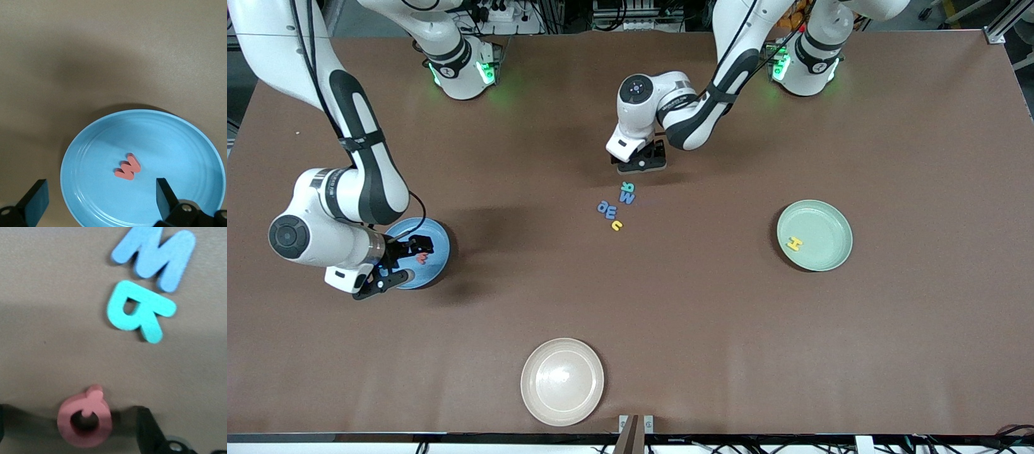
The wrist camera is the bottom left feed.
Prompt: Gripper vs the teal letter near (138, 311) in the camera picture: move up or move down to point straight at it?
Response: Up.

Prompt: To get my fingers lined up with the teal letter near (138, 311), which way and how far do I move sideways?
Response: Right by 39 mm.

